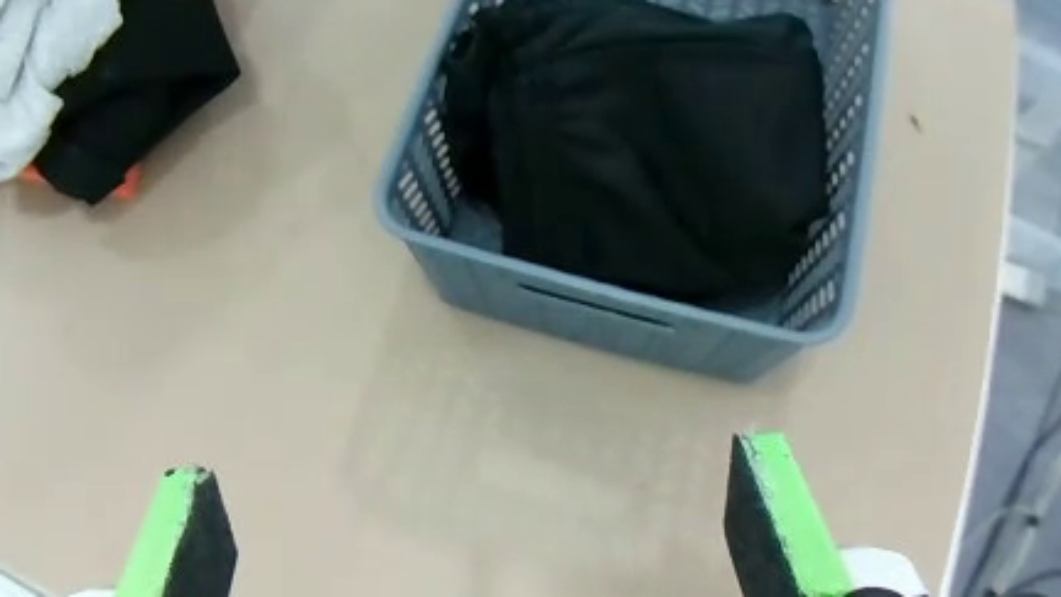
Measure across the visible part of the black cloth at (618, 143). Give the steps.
Actual size: about 19.4 cm
Edges: (445, 123), (823, 168)
Size in pixels = sqrt((823 - 445)^2 + (168 - 123)^2) = 381 px
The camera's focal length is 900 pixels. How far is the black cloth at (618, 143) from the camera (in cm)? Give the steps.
Depth = focal length * actual size / size in pixels = 900 * 19.4 / 381 = 45.8 cm
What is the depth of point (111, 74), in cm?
48.3
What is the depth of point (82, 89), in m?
0.481
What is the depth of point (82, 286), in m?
0.531
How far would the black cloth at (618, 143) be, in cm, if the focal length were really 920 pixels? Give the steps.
Depth = focal length * actual size / size in pixels = 920 * 19.4 / 381 = 46.8 cm
